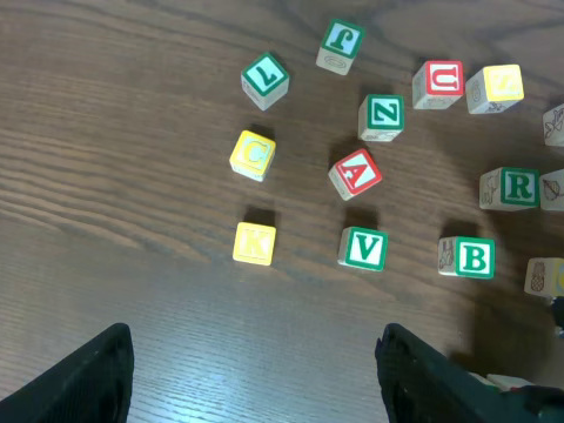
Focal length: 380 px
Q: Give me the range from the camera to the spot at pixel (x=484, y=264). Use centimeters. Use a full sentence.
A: Along the camera's viewing axis, the spot at pixel (x=484, y=264) is 30.5 cm out.
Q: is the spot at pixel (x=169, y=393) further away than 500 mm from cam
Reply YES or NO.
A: NO.
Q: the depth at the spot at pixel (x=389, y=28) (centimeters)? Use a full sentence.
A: From where the picture was taken, the spot at pixel (x=389, y=28) is about 35.9 cm away.
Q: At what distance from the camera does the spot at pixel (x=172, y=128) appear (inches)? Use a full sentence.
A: The spot at pixel (x=172, y=128) lies at roughly 13.3 in from the camera.
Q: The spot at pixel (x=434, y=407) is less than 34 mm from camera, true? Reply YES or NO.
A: NO.
